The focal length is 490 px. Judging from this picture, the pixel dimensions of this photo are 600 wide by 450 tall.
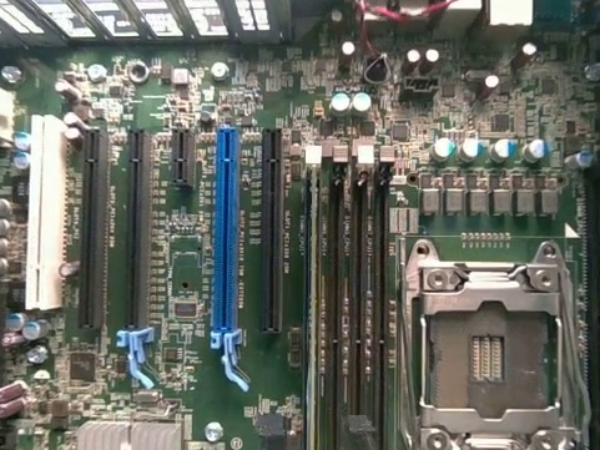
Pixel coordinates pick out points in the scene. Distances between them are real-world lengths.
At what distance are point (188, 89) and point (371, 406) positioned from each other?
6.62 inches

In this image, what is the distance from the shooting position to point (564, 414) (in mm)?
213

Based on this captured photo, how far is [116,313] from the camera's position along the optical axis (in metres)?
0.225

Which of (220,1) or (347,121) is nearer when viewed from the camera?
(220,1)

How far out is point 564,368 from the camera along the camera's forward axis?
0.215 m

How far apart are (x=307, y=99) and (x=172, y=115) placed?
64 millimetres

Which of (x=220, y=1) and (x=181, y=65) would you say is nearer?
(x=220, y=1)

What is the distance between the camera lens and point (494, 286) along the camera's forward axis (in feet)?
0.701

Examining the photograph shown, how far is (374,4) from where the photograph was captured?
0.216m

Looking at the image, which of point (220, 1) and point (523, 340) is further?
point (523, 340)

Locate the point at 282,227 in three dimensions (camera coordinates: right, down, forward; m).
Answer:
(-0.008, 0.001, 0.223)

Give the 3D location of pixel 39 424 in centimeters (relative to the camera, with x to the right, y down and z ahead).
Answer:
(-12.1, 9.3, 22.1)

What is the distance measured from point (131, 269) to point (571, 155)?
205 mm

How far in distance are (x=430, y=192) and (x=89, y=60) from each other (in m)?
0.172

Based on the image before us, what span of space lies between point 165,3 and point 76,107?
6.9 cm

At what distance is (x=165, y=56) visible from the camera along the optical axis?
234 millimetres

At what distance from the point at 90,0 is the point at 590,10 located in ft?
0.722

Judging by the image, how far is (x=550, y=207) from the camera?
217 mm

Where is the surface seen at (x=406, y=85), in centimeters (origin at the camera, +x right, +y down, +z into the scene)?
(4.6, -6.1, 21.7)

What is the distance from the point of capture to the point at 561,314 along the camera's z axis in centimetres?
21.6

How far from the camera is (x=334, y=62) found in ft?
0.759
